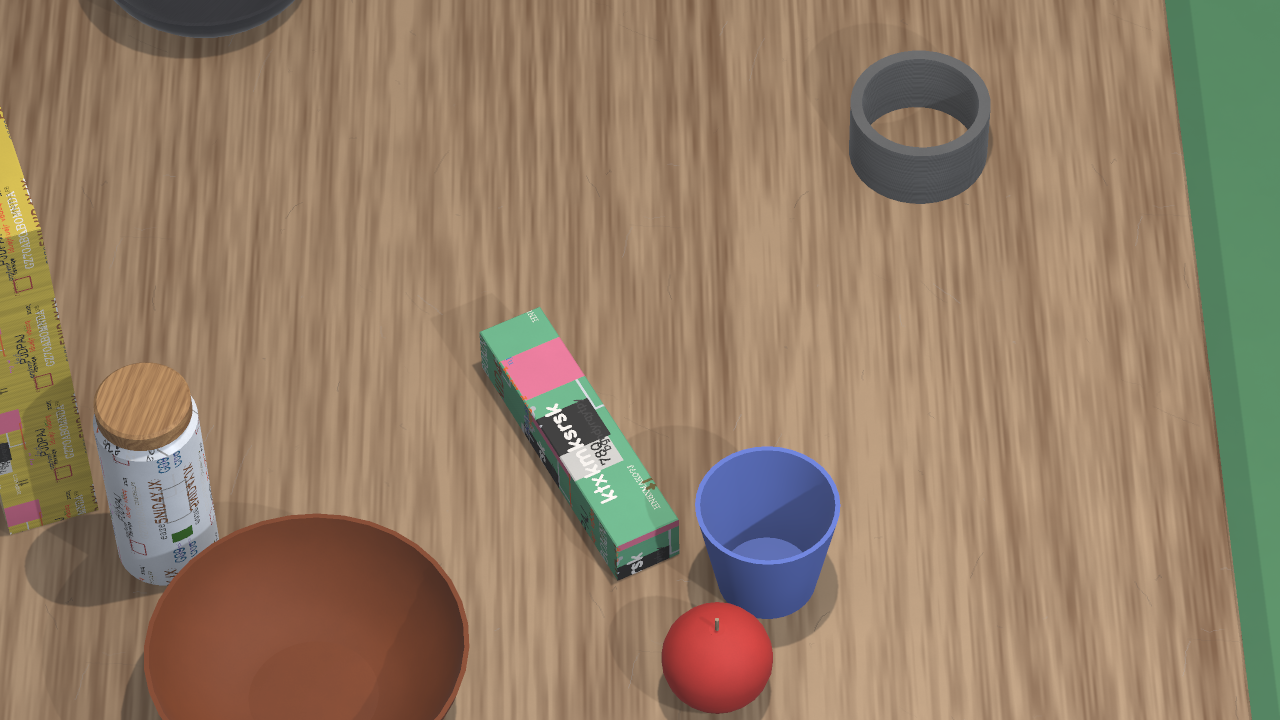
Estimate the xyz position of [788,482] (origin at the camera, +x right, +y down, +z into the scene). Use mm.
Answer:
(90, 74, 2551)

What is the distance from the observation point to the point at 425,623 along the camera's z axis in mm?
2527

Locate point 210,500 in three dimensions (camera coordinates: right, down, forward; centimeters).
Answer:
(-25.9, 8.5, 254.7)

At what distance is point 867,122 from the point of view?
2.73m

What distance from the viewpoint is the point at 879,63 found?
9.060 feet

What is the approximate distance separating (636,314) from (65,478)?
383mm

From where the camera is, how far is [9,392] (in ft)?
8.19

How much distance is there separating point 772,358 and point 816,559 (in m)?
0.21

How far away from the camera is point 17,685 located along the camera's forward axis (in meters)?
2.54

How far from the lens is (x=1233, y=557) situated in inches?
136.19

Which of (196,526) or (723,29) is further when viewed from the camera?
(723,29)

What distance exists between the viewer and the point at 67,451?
2.56 metres

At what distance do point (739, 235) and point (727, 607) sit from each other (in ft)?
1.10

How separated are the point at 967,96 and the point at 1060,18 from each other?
0.399ft

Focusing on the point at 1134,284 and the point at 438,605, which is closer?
the point at 438,605

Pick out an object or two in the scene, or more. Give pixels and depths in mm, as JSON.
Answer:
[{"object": "box", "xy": [579, 443], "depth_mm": 2590}]

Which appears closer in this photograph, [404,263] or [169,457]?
[169,457]

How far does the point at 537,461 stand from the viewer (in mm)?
2629
